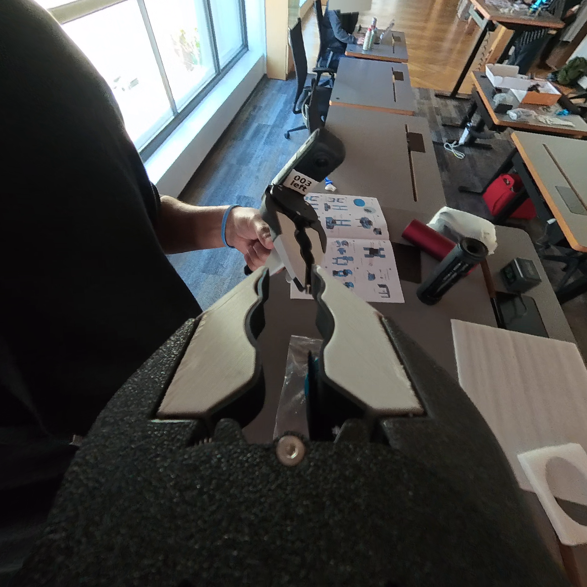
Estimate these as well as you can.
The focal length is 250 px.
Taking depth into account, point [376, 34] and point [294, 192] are four hundred fifty-nine centimetres apart.
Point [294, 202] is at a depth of thirty-two centimetres.
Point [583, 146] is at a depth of one hundred seventy-seven centimetres.
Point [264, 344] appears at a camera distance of fifty-four centimetres.
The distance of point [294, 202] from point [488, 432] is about thirty centimetres.
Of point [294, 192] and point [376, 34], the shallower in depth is point [294, 192].
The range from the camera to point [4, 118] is eighteen centimetres.
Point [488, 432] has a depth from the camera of six centimetres.
